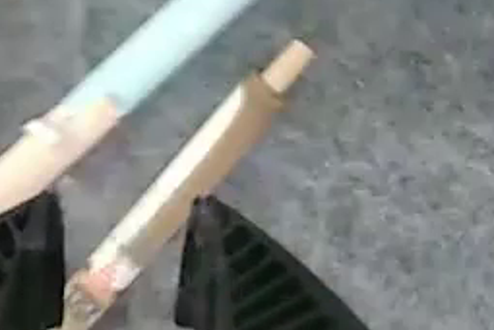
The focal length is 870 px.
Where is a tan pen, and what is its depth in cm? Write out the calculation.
Position in the image: (247, 111)
Endpoints: (132, 207), (168, 239)
Apparent size = √((168 - 132)² + (239 - 207)²) = 48 px
Physical size ≈ 1.1 cm
Depth = focal length × physical size / apparent size = 870 × 1.1 / 48 = 19.9 cm
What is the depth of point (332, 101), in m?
0.20
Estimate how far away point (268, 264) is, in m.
0.12
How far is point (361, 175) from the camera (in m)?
0.20
